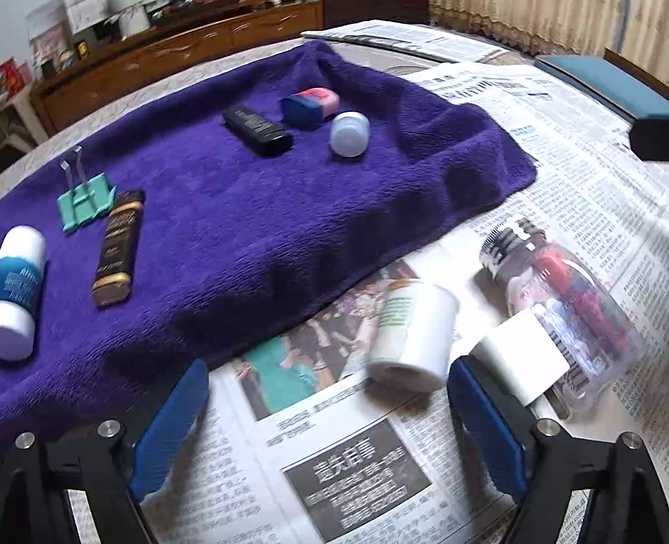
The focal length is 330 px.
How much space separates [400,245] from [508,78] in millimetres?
319

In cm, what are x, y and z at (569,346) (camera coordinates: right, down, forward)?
(8.4, 2.7, 9.6)

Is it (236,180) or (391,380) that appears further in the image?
(236,180)

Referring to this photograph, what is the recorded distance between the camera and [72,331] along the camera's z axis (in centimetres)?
12.9

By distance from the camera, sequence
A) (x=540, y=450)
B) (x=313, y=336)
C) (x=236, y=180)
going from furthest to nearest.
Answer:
(x=236, y=180) > (x=313, y=336) > (x=540, y=450)

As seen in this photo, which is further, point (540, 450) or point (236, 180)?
point (236, 180)

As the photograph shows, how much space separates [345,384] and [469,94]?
0.286 m

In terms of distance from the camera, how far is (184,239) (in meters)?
0.161

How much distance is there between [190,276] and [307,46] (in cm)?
23.2

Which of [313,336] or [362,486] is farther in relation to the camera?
[313,336]

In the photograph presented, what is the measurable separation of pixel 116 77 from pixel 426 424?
204.4 cm

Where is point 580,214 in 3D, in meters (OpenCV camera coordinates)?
(0.156, -0.036, 0.167)

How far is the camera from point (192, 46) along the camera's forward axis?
1.439 meters

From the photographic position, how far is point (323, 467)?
99 millimetres

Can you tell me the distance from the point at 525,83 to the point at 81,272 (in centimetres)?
46.0

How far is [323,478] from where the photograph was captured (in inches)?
3.81

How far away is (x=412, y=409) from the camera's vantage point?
0.110m

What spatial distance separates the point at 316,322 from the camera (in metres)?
0.133

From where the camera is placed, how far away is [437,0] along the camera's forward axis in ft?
6.307

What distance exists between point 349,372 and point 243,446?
0.048 metres

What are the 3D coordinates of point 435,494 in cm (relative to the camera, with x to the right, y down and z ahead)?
(3.4, 7.5, 9.1)

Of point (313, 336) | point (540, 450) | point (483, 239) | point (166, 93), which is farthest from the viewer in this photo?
point (166, 93)

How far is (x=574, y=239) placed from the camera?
0.510 ft
